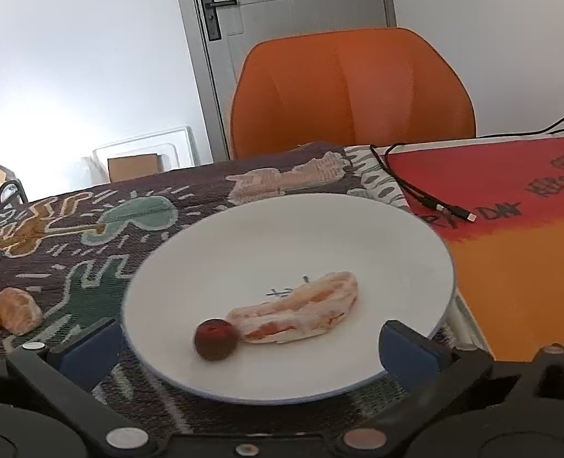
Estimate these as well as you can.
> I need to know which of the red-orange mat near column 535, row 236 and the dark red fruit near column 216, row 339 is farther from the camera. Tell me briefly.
That's the red-orange mat.
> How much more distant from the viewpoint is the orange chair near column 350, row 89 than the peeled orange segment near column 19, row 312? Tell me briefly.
About 50.7 cm further away.
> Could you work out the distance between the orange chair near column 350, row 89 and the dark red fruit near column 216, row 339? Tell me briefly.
68.6 cm
